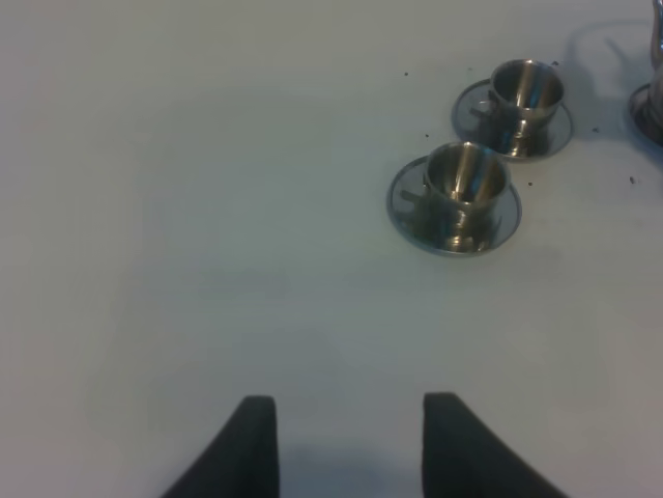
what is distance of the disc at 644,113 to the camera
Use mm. 494 millimetres
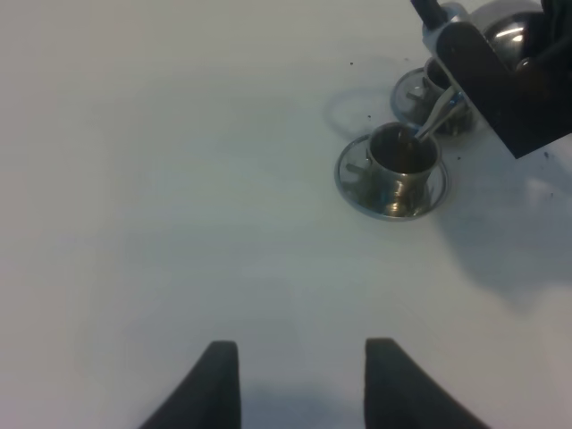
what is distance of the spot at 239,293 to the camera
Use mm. 391 millimetres
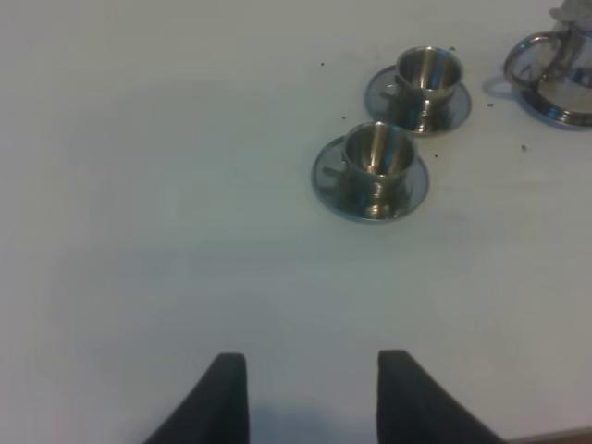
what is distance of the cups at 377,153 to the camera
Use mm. 428 millimetres
